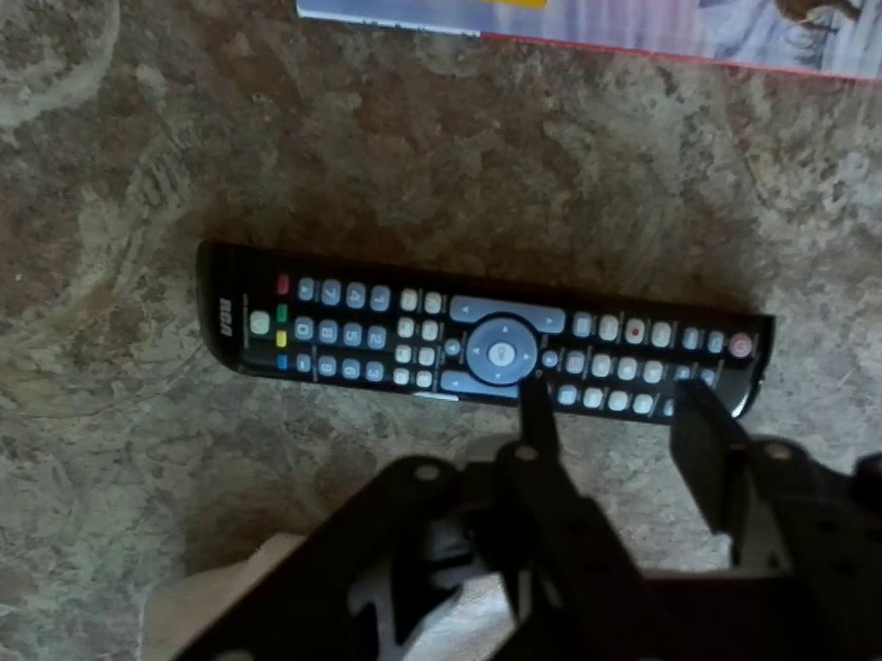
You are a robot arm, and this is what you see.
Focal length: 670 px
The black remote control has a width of 4.5 centimetres.
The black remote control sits 23.3 centimetres from the camera.
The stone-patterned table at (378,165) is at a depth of 23.8 centimetres.
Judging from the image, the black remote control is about 20.1 centimetres long.
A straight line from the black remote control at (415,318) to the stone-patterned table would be 5.6 centimetres long.
